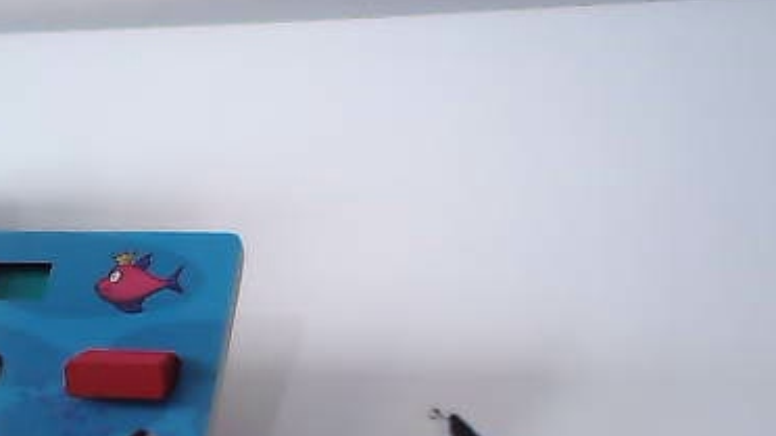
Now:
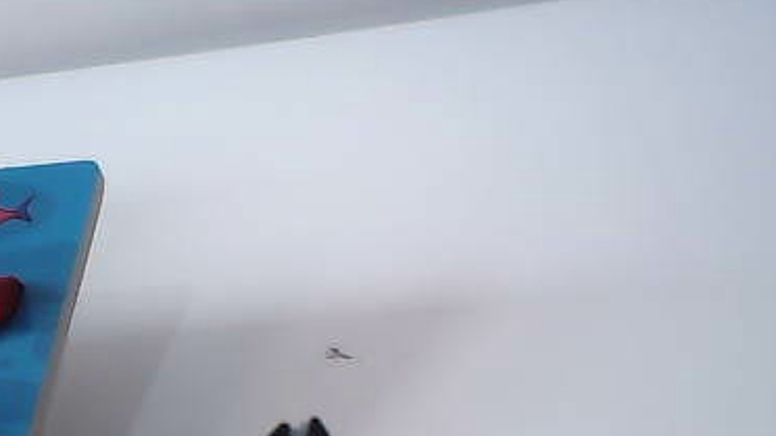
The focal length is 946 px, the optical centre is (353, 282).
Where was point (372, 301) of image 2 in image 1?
[472, 361]
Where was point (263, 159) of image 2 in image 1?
[364, 176]
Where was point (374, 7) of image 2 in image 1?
out of view
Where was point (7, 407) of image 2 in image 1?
out of view
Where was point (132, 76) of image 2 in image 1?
[230, 50]
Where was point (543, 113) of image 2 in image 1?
[636, 156]
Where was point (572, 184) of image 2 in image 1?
[661, 249]
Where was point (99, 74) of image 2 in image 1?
[196, 43]
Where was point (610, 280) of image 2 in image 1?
[692, 368]
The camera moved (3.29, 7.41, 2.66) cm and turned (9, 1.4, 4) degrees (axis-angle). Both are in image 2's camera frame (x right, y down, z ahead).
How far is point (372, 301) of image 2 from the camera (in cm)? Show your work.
Match in image 1: (472, 361)
Lens distortion: small
Corrected for the turn = (472, 361) rotated by (-9, -1.4, -4) degrees = (462, 505)
Parallax in y = 505 - 301 = 204 px
Pixels from centre = 505 - 282 = 223 px
Depth = (focal length × move down - pixels from centre × move ahead) / parallax = (946 × 7.41 - 223 × 2.66) / 204 = (7009.86 - 593.18) / 204 = 6416.68 / 204 = 31.5 cm
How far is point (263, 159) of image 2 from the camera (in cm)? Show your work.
Match in image 1: (364, 176)
Lens distortion: small
Corrected for the turn = (364, 176) rotated by (-9, -1.4, -4) degrees = (339, 325)
Parallax in y = 325 - 159 = 166 px
Pixels from centre = 325 - 282 = 43 px
Depth = (focal length × move down - pixels from centre × move ahead) / parallax = (946 × 7.41 - 43 × 2.66) / 166 = (7009.86 - 114.38) / 166 = 6895.48 / 166 = 41.5 cm
